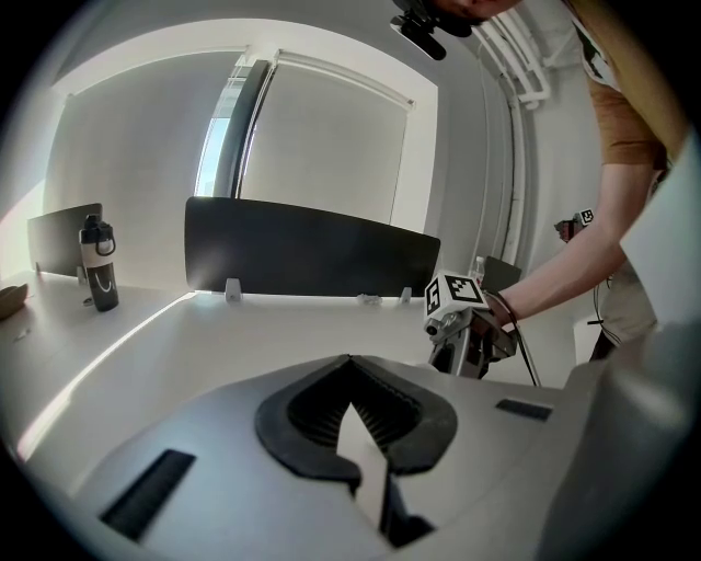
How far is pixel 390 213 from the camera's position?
0.809 meters

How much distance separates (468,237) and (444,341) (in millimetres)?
870

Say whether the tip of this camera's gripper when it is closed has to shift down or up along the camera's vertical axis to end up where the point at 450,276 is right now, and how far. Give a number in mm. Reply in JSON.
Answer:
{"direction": "up", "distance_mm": 55}

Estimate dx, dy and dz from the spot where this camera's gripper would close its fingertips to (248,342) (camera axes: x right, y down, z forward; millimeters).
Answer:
(-199, 67, 158)

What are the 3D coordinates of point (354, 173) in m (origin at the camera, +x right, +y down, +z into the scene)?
(0.016, -0.471, 0.677)

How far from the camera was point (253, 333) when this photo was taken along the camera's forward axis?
294mm

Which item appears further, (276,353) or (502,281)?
(502,281)

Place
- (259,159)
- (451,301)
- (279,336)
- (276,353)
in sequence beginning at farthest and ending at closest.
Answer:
(259,159), (279,336), (276,353), (451,301)

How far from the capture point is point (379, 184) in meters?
0.739

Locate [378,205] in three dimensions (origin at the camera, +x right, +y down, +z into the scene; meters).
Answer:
(0.135, -0.356, 0.770)

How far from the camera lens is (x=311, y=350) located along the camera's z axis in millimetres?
292

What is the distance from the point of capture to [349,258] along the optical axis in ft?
1.552

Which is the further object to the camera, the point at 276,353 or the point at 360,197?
the point at 360,197

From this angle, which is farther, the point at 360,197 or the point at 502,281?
the point at 502,281

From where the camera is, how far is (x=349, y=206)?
28.22 inches

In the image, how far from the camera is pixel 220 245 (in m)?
0.341

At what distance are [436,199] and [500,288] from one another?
872mm

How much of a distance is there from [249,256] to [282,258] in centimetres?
8.3

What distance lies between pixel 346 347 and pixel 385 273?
29.0 cm

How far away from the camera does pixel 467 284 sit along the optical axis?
23.2 centimetres

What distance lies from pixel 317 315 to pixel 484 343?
0.353 metres

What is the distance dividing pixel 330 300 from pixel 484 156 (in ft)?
4.124

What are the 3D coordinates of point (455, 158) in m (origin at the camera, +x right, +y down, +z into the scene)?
(0.519, -0.596, 0.637)

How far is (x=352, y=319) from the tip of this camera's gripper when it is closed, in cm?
31.9

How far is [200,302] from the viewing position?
333mm

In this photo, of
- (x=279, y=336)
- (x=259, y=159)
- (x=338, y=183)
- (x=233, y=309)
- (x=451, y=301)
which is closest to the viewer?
(x=451, y=301)

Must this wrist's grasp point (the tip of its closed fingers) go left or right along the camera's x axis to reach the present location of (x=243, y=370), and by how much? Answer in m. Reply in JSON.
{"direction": "left", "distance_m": 0.170}
